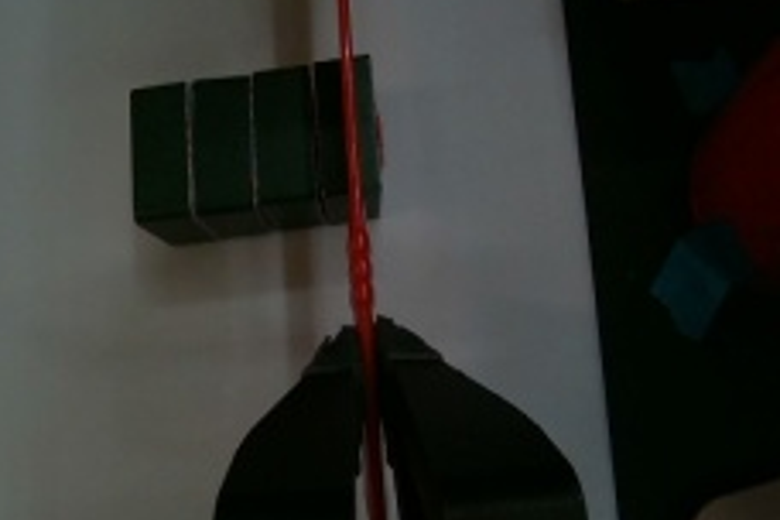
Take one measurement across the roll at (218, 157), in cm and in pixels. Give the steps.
Real size ≈ 2.0 cm
Edges: (191, 160), (255, 154)
Size in pixels = √((255 - 191)² + (160 - 154)²) = 64 px
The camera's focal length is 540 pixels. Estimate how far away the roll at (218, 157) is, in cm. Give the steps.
Distance from the camera = focal length · real size / size in pixels = 540 · 2.0 / 64 = 16.9 cm
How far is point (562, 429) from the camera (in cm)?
18.2
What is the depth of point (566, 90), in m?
0.191
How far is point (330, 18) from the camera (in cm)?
19.6
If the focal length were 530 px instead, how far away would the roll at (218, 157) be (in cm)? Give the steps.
Distance from the camera = focal length · real size / size in pixels = 530 · 2.0 / 64 = 16.6 cm
